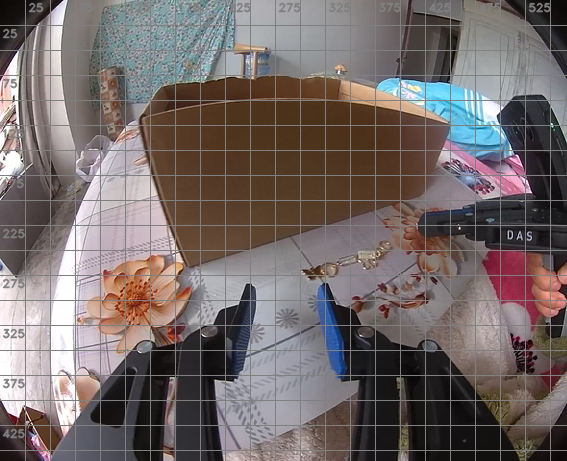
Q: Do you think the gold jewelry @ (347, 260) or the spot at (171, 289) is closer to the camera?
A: The spot at (171, 289)
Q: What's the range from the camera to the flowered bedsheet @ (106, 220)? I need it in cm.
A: Around 16.9 centimeters
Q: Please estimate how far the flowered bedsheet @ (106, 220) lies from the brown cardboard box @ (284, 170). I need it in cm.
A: Around 18.9 centimeters
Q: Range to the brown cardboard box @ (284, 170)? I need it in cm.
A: Around 12.3 centimeters
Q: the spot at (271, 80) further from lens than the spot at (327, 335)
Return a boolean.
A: True
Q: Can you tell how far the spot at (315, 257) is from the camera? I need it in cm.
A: Around 16.3 centimeters
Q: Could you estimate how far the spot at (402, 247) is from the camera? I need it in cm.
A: Around 17.6 centimeters
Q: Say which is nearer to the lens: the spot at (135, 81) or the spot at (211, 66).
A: The spot at (135, 81)
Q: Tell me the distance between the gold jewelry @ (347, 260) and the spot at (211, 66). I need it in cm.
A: Around 210.1 centimeters
